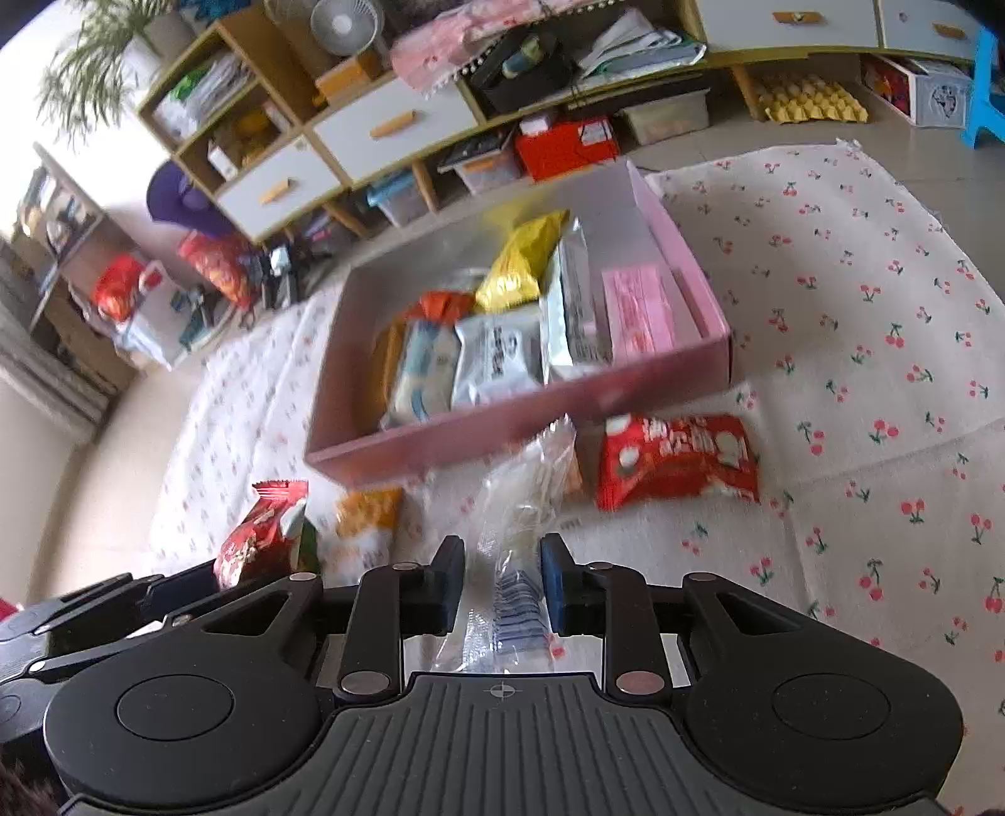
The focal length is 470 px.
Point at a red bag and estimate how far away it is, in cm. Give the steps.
Location: (651, 457)
Edge pixels: (672, 419), (677, 497)
Apparent size = sqrt((677 - 672)^2 + (497 - 419)^2) = 78 px
Real size ≈ 3.6 cm
Depth = focal length * real size / apparent size = 470 * 3.6 / 78 = 21.7 cm
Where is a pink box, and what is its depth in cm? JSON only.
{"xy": [626, 222], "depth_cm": 32.9}
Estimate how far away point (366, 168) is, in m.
0.998
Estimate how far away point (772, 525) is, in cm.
18.7
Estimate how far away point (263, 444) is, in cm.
38.2
